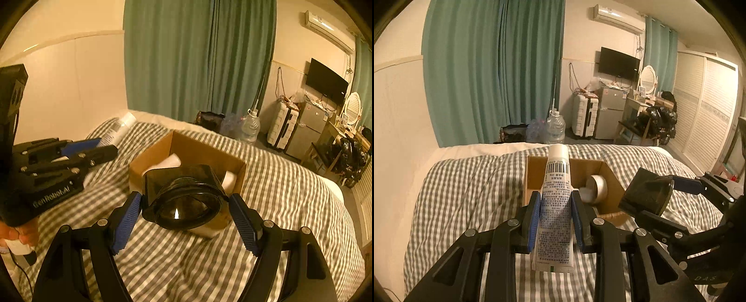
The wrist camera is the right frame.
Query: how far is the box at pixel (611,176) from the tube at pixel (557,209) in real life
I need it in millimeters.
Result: Straight line: 271 millimeters.
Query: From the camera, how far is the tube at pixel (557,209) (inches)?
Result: It's about 4.0 inches away.
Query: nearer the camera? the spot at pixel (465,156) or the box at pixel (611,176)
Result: The box at pixel (611,176) is the nearer one.
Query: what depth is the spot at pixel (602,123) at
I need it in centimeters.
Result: Somewhere near 188.1 centimeters.
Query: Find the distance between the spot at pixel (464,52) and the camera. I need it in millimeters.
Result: 754 millimeters.
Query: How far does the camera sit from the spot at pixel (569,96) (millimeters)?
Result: I'd say 2025 millimeters.
